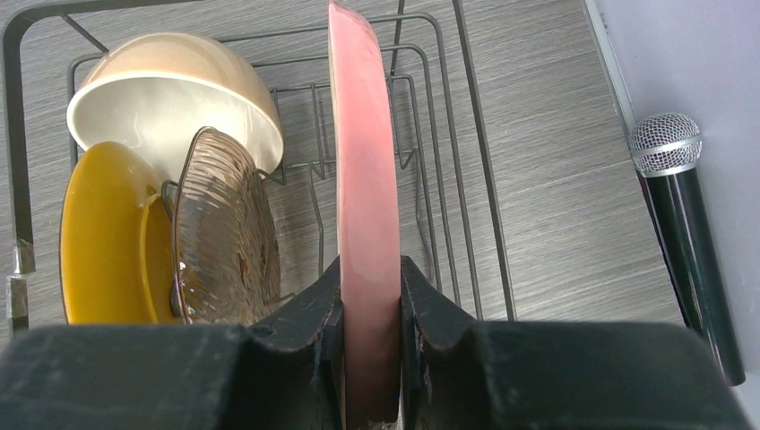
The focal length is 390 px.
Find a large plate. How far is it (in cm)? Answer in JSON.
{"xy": [363, 161], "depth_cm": 10.5}
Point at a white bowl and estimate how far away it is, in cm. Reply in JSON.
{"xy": [170, 99], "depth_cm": 26.0}
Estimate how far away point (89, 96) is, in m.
0.196
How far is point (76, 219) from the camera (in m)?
0.156
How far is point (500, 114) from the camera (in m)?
0.320
